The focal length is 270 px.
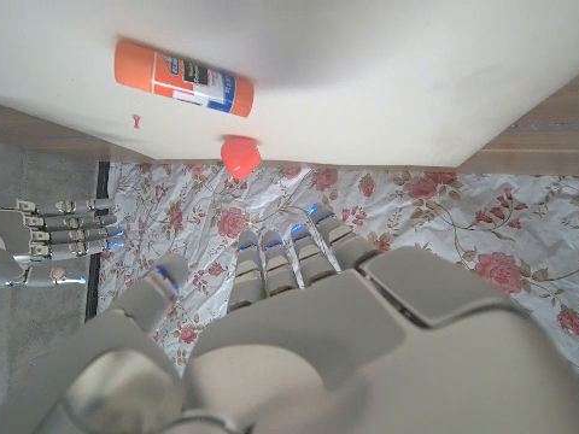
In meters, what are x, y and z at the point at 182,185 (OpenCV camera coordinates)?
(-0.316, -0.086, 0.780)

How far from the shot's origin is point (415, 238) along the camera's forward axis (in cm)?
56.1

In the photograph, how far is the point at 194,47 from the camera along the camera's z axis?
193mm

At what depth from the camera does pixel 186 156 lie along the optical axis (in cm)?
55.9

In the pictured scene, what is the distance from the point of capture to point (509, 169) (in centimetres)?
50.6

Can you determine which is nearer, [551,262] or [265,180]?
[551,262]

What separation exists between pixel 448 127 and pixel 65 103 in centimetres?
45.1

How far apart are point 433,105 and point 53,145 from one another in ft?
2.785

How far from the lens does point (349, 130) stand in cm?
33.5

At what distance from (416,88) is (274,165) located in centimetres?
45.8

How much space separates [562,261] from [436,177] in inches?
9.49

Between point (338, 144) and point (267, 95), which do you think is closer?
point (267, 95)

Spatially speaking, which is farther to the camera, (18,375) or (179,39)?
(18,375)

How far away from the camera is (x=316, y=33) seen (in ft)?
0.558

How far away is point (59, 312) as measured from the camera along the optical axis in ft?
2.806

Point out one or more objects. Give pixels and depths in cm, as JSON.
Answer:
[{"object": "pin", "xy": [138, 118], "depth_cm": 34.8}, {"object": "glue stick", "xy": [182, 78], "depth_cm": 20.1}]

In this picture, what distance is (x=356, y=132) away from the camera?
33.3 centimetres

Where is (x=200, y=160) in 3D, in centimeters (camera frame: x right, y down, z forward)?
(-23.4, -13.5, 69.9)
